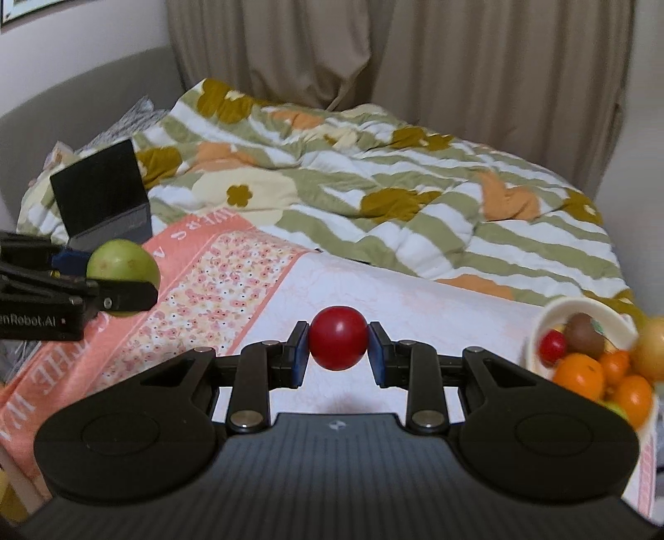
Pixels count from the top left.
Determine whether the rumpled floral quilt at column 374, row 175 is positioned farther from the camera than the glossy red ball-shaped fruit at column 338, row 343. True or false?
true
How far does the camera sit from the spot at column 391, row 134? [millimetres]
1031 mm
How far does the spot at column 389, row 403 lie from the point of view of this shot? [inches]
9.1 in
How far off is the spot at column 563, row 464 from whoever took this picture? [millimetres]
34 mm
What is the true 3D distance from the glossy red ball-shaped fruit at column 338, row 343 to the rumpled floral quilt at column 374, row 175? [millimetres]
796 mm
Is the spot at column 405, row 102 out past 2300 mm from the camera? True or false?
false
